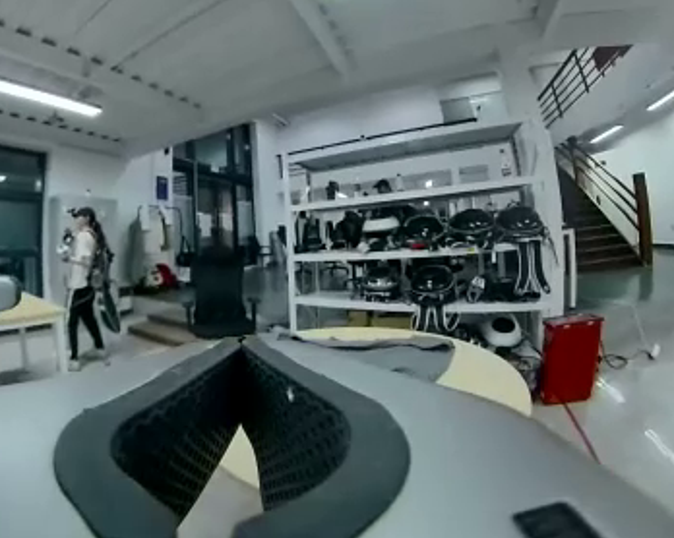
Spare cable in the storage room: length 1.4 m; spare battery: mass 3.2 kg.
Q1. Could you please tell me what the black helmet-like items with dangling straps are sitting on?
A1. White shelves

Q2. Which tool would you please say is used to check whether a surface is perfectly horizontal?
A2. A spirit level

Q3. The spot at [475, 281] is how far from the camera in cm? Tell me briefly.
A3. Somewhere near 213 cm.

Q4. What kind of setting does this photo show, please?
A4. An indoor workshop or office space

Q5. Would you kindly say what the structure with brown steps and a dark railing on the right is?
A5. A staircase

Q6. Checking: how far is the garment at [401, 357] from my camera right now in cm? Tell me briefly.
A6. It's roughly 102 cm from the lens.

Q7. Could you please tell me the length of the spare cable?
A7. 1.4 m

